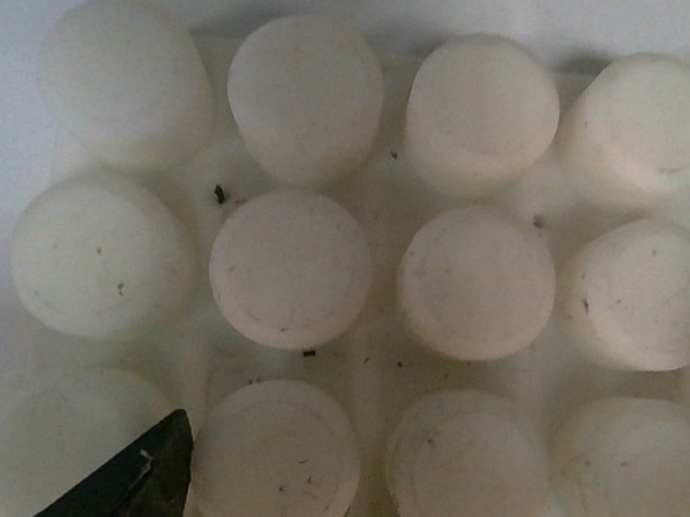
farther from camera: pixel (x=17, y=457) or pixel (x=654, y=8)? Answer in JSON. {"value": "pixel (x=654, y=8)"}
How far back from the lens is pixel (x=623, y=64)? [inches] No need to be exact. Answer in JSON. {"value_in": 5}
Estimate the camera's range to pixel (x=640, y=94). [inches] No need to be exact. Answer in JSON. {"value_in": 4}
